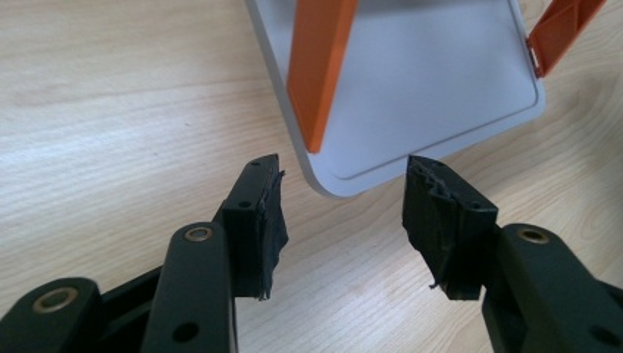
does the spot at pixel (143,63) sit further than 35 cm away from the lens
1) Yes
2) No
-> 2
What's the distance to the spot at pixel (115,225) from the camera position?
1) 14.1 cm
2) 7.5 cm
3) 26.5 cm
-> 1
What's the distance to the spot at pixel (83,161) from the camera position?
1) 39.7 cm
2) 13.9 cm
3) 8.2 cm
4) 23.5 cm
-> 2
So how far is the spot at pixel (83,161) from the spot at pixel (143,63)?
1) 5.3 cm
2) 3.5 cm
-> 1
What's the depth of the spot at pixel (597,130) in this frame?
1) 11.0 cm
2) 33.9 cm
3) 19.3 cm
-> 2
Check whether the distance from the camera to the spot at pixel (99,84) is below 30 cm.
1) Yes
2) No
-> 1
